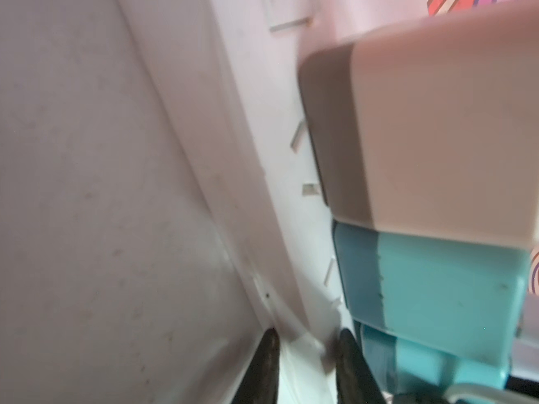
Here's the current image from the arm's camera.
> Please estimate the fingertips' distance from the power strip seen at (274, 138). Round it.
Estimated at 7 cm.
